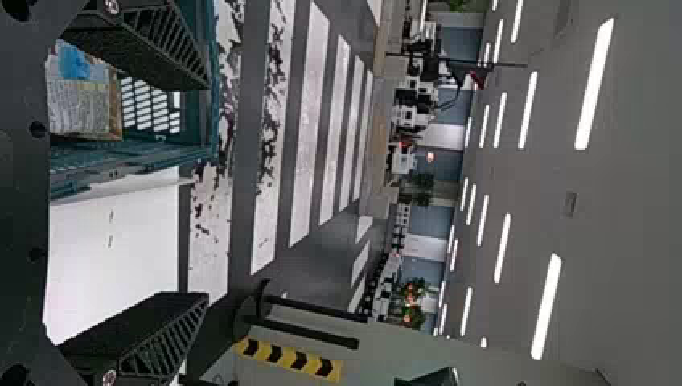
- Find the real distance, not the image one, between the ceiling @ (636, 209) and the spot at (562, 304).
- Looks like 1.393 m.
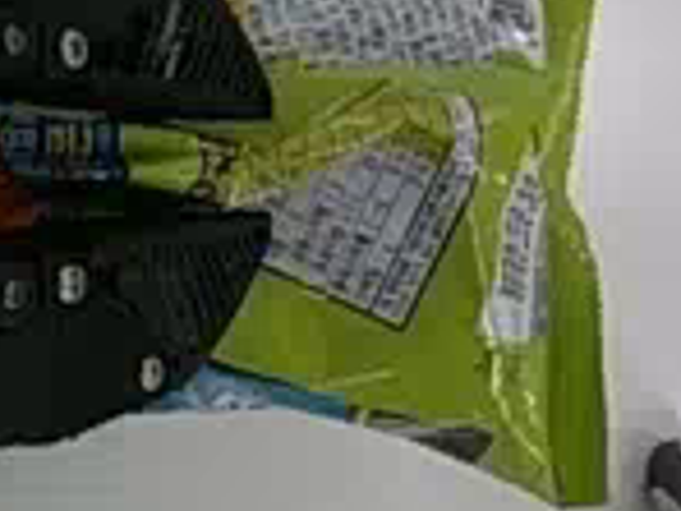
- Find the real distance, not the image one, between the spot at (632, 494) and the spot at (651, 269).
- Looks like 0.096 m.
